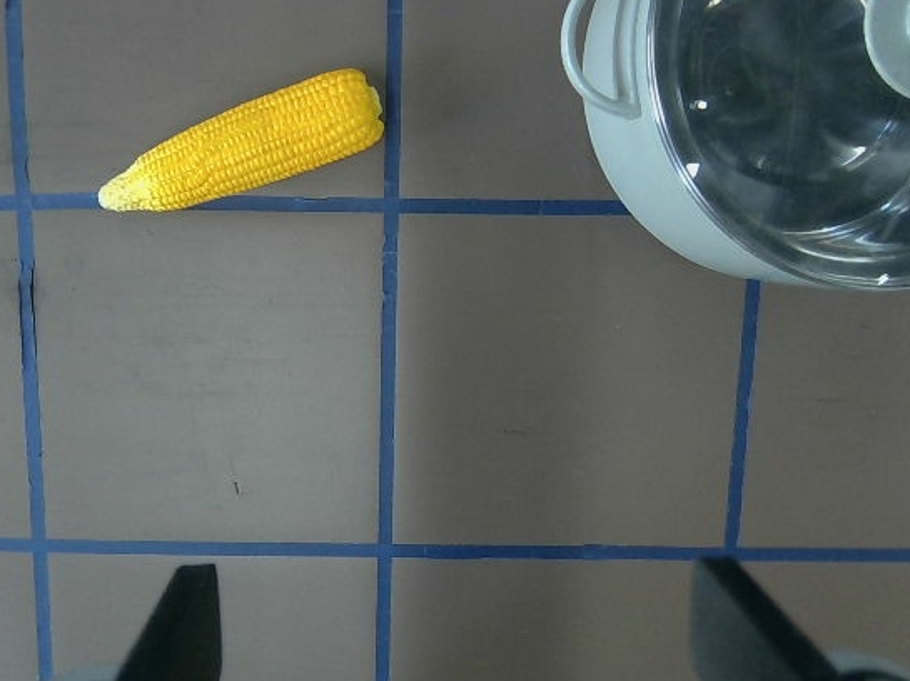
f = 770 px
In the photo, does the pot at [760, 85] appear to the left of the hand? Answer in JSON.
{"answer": false}
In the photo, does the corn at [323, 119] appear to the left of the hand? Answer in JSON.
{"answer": true}
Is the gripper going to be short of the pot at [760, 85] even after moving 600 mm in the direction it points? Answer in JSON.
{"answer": false}
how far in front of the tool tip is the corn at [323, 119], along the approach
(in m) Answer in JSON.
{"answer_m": 0.307}
